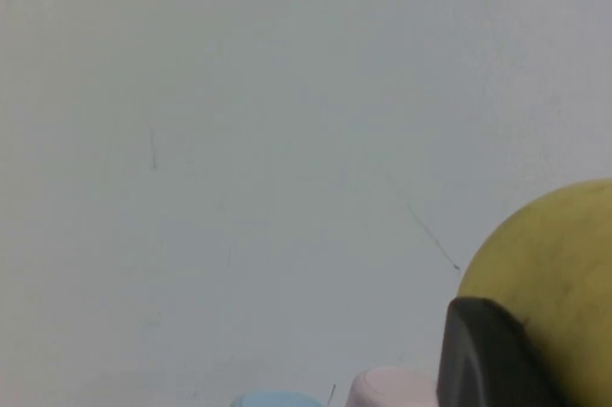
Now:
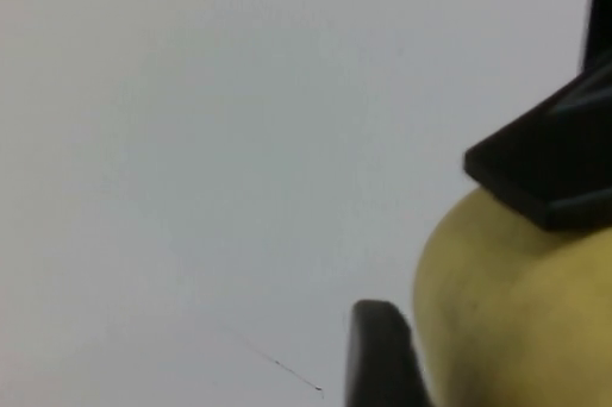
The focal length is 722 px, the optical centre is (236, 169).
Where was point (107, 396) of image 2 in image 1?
[282, 199]
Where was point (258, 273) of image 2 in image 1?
[449, 138]
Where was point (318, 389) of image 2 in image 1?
[467, 267]
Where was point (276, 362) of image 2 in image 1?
[437, 227]
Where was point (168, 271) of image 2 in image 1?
[367, 107]
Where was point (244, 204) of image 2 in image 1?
[458, 67]
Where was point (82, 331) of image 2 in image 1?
[279, 134]
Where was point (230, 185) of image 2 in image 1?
[451, 43]
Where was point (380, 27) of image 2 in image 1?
out of view
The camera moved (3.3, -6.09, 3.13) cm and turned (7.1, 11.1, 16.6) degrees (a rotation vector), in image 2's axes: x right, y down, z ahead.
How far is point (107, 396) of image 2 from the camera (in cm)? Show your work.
In image 1: (282, 199)
Lens distortion: small
With the camera's turn undone = (282, 199) rotated by (-7.1, -11.1, -16.6) degrees = (163, 295)
Disparity in y = 295 - 396 = -101 px
Pixels from centre = 295 - 169 = 126 px
Depth = (focal length * move down - pixels from centre * move ahead) / disparity = (722 * (-6.09) - 126 * 3.13) / (-101) = (-4396.98 - 394.38) / (-101) = -4791.36 / (-101) = 47.4 cm
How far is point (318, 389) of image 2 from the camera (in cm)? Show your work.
In image 1: (467, 267)
Lens distortion: small
With the camera's turn undone = (467, 267) rotated by (-7.1, -11.1, -16.6) degrees = (355, 303)
Disparity in y = 303 - 389 = -86 px
Pixels from centre = 303 - 169 = 134 px
Depth = (focal length * move down - pixels from centre * move ahead) / disparity = (722 * (-6.09) - 134 * 3.13) / (-86) = (-4396.98 - 419.42) / (-86) = -4816.4 / (-86) = 56.0 cm
